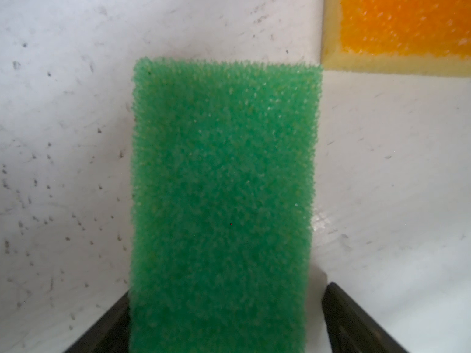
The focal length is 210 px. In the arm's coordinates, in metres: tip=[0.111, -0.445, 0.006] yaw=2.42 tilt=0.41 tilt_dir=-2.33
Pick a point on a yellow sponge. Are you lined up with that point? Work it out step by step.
Yellow sponge: pixel (427, 36)
Going straight down, the gripper lands at: (233, 290)
Gap right in the image ≈ 0.070 m
Gap up in the image ≈ 0.099 m
Image right, in the arm's axes = (cos(yaw), sin(yaw)) = (cos(2.42), sin(2.42)) = (-0.751, 0.661)
Image up, in the arm's axes = (-sin(yaw), cos(yaw)) = (-0.661, -0.751)
Move = gap right × image right + gap up × image up = 0.070 × (-0.751, 0.661) + 0.099 × (-0.661, -0.751) = (-0.118, -0.028) m
Target = tip + move = (0.111, -0.445) + (-0.118, -0.028) = (-0.007, -0.473) m
Length of the move = √((-0.118)² + (-0.028)²) = 0.121 m
Lined up (within 0.02 m)? 0.121 ≥ 0.02, so no
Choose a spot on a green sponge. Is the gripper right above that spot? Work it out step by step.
Green sponge: pixel (227, 125)
Going straight down, the gripper lands at: (233, 290)
Gap right in the image ≈ -0.003 m
Gap up in the image ≈ 0.070 m
Image right, in the arm's axes = (cos(yaw), sin(yaw)) = (cos(2.42), sin(2.42)) = (-0.751, 0.661)
Image up, in the arm's axes = (-sin(yaw), cos(yaw)) = (-0.661, -0.751)
Move = gap right × image right + gap up × image up = -0.003 × (-0.751, 0.661) + 0.070 × (-0.661, -0.751) = (-0.044, -0.055) m
Target = tip + move = (0.111, -0.445) + (-0.044, -0.055) = (0.067, -0.500) m
Length of the move = √((-0.044)² + (-0.055)²) = 0.070 m
Lined up (within 0.02 m)? 0.070 ≥ 0.02, so no
